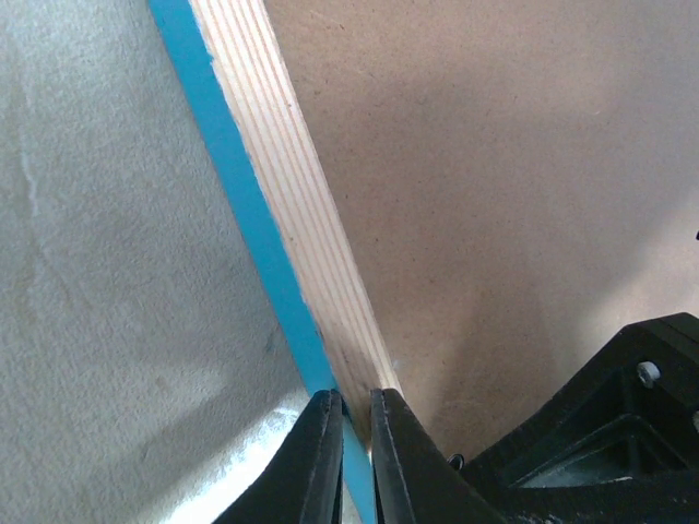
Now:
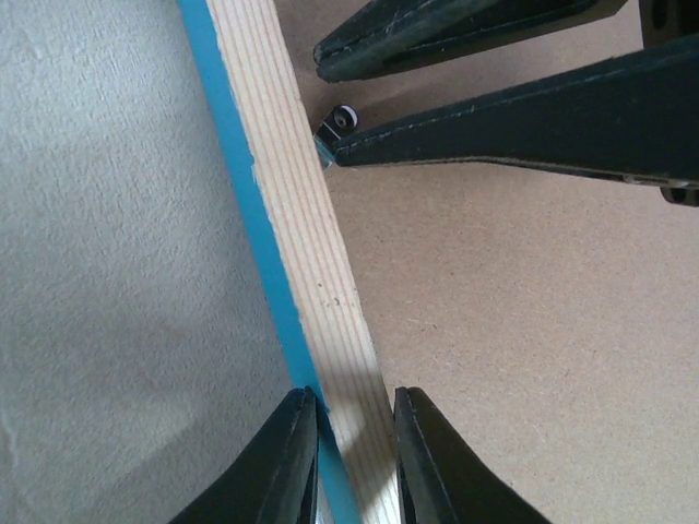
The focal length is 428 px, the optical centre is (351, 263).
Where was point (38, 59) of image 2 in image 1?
out of view
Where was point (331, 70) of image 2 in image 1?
moved
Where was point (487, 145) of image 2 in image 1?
moved
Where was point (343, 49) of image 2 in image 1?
moved
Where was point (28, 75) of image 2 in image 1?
out of view
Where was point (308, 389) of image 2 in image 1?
on the gripper
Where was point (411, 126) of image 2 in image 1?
moved
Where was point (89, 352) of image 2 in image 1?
[113, 121]
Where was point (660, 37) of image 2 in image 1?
moved
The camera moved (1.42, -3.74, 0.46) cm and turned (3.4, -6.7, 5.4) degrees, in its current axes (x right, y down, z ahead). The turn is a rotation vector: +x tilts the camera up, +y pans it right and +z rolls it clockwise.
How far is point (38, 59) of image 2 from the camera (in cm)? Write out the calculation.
Match in image 1: out of view, so can't triangulate
Depth by eye ≈ 8.7 cm
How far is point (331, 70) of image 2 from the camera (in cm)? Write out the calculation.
Match in image 1: it moved, so can't triangulate
Depth by eye ≈ 9.3 cm
